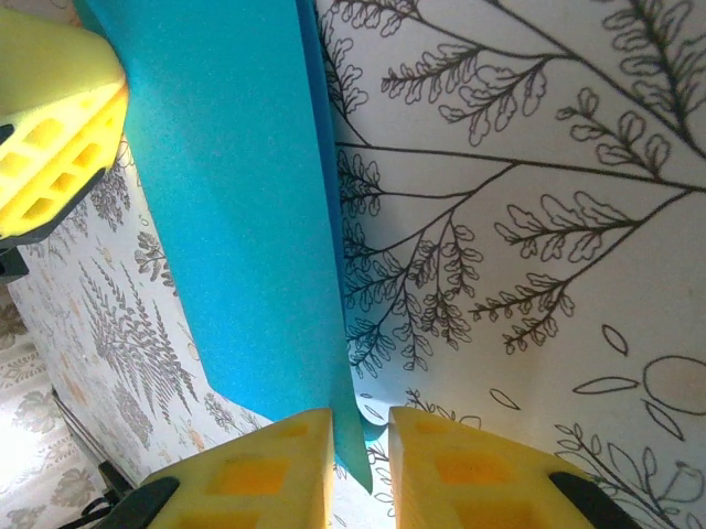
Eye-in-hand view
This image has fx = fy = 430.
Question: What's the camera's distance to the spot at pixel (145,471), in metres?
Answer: About 0.341 metres.

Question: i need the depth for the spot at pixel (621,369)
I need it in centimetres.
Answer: About 6.1 centimetres.

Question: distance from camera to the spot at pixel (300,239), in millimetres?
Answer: About 96 millimetres.

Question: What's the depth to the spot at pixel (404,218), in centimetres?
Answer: About 7.8 centimetres.

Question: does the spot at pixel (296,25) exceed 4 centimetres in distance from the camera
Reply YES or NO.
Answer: YES.

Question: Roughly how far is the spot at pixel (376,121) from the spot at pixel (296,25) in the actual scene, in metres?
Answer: About 0.023 metres.

